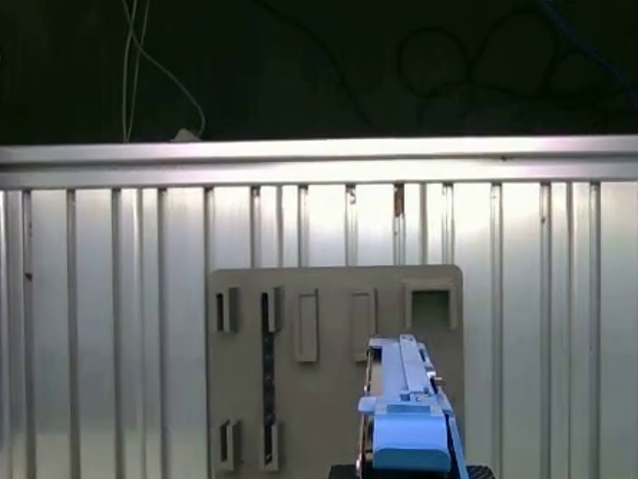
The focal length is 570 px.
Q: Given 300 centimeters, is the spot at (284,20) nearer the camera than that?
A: yes
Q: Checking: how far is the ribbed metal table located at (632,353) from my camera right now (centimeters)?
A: 43.4
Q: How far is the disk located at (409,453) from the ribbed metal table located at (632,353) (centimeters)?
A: 39.3
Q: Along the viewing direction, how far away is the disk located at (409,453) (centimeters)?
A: 12.2
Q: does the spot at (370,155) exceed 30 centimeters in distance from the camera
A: yes
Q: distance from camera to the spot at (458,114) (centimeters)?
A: 128.4
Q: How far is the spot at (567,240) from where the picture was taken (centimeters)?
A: 44.7
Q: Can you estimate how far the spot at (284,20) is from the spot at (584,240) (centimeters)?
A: 107.7
